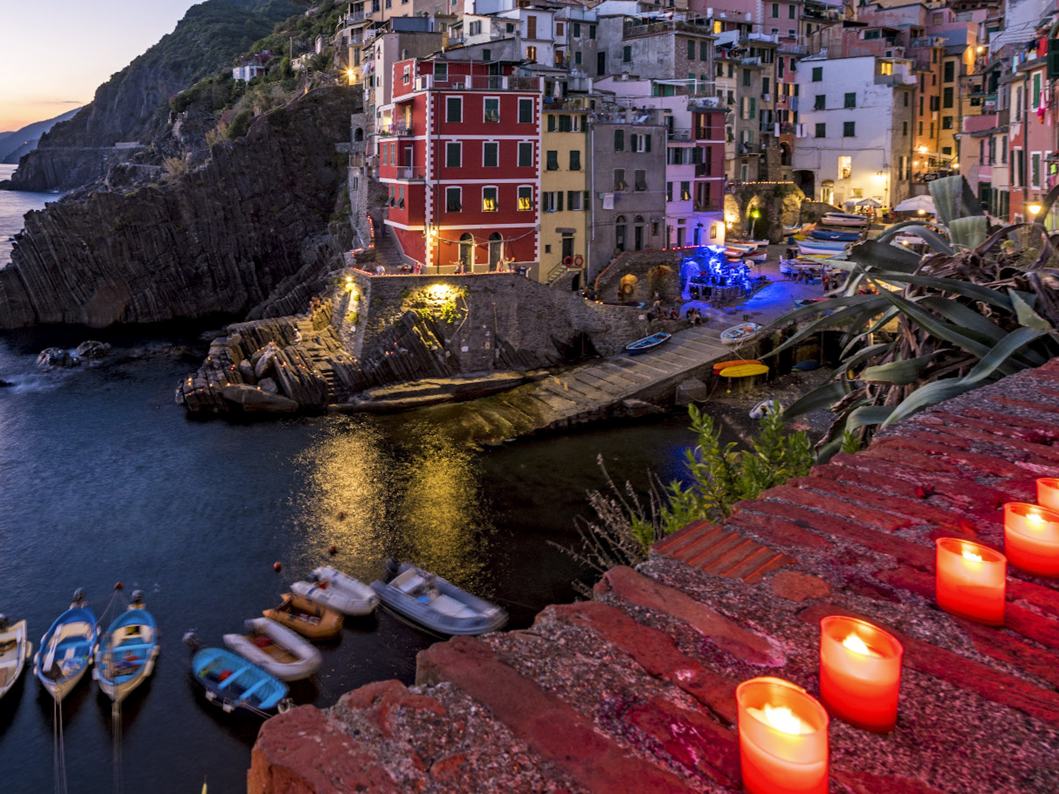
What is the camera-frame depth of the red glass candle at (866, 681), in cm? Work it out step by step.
Opposite edges: (862, 619), (862, 727)
Physical span across the line of sight: about 26.6 cm
Span in the image = 727 - 619 = 108 px
Focal length: about 830 px
Distance from the camera = focal length * physical span / span in the image = 830 * 26.6 / 108 = 204.4 cm
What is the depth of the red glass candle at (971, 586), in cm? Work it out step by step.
Opposite edges: (971, 541), (971, 619)
Physical span across the line of sight: about 23.9 cm
Span in the image = 619 - 541 = 78 px
Distance from the camera = focal length * physical span / span in the image = 830 * 23.9 / 78 = 254.3 cm
